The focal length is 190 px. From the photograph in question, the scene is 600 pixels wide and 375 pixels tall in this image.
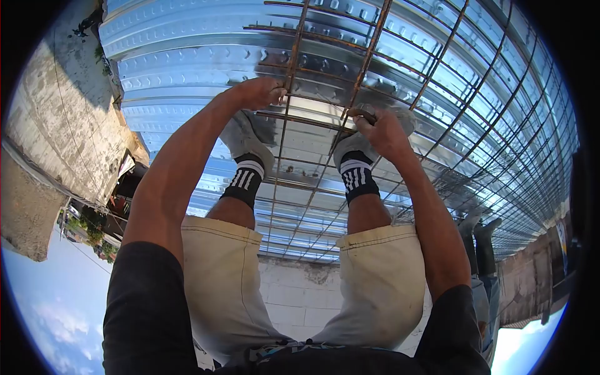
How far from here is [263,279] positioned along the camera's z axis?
5.656ft

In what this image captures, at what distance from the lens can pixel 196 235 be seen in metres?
0.267

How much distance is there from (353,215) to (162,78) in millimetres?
647

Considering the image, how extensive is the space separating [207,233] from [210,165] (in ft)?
1.650

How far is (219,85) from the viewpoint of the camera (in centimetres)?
43.6

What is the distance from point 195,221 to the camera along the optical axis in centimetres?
28.3

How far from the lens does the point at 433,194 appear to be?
0.242 metres

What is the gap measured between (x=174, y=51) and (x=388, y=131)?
554 mm

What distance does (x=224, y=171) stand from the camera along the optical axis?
0.710m

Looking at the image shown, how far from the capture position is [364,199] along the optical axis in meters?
0.404

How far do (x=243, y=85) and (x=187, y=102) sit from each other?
261mm

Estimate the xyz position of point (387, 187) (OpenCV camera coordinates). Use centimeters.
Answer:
(39.3, -3.8, 72.2)

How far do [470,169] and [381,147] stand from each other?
2.783 ft

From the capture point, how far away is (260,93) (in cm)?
31.6

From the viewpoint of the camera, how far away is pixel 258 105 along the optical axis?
34.3 cm

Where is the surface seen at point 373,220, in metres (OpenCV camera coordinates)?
(0.162, 0.047, 0.356)

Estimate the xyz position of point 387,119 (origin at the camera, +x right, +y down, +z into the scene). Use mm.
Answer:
(161, -130, 277)
